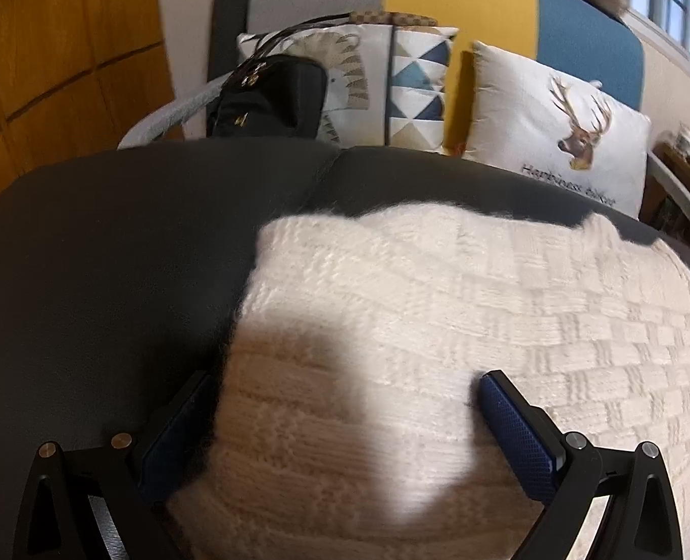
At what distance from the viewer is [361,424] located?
87mm

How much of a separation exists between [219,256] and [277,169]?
0.107 meters

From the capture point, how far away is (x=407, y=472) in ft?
0.268

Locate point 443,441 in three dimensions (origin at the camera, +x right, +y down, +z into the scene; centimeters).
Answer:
(3.3, 5.4, 9.0)

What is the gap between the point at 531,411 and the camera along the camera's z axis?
77mm

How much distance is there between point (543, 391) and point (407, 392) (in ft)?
0.201

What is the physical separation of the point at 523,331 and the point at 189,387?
13.6 centimetres

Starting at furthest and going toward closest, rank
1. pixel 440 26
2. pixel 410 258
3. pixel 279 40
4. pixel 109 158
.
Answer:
pixel 279 40, pixel 440 26, pixel 109 158, pixel 410 258

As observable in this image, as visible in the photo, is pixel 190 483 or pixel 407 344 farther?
pixel 407 344

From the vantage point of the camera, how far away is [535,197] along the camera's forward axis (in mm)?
219

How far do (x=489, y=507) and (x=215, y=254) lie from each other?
0.190m

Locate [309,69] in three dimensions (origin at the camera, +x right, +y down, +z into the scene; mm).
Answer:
(-67, -396, 481)

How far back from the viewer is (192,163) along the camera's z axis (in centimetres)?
26.6

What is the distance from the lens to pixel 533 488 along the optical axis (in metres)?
0.059

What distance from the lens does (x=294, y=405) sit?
0.285 feet

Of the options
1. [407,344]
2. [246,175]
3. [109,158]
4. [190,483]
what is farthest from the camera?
[109,158]

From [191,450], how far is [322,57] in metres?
0.702

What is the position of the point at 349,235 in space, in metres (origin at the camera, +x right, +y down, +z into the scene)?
(0.002, -0.018, 0.123)

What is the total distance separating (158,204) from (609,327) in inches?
12.90

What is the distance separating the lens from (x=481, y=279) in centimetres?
13.5

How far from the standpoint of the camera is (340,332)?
0.101 m

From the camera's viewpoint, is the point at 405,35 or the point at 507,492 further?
the point at 405,35
